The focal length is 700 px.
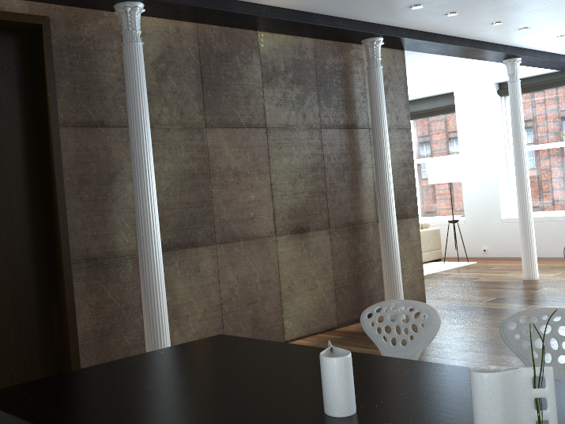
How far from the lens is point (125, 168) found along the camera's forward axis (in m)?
5.39

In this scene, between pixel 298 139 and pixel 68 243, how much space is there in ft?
8.59

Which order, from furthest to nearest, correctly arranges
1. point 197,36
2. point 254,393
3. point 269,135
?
point 269,135, point 197,36, point 254,393

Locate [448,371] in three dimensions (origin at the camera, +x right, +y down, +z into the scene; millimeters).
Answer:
(546, 525, 2358)

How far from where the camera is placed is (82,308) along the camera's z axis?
509 cm

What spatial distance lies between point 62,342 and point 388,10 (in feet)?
13.5

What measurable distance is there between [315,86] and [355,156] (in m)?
0.88

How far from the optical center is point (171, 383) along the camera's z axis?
8.08ft

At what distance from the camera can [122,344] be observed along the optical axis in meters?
5.31

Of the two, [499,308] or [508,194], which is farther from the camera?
[508,194]

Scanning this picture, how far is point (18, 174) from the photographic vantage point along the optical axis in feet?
16.5

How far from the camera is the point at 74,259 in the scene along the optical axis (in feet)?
16.6

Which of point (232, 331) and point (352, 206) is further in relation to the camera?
point (352, 206)

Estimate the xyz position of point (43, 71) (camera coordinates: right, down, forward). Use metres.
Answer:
(-1.73, -1.02, 4.98)

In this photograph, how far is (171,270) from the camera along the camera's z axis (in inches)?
223

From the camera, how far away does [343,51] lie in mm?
7312

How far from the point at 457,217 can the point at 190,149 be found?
8350 mm

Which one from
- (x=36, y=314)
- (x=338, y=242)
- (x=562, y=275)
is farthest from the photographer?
(x=562, y=275)

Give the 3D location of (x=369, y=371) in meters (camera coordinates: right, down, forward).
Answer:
(0.30, 0.55, 2.43)

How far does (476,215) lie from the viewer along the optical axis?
1250 centimetres

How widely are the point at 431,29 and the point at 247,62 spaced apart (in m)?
2.32

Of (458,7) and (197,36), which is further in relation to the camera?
(458,7)

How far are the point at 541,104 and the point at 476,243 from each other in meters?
2.58
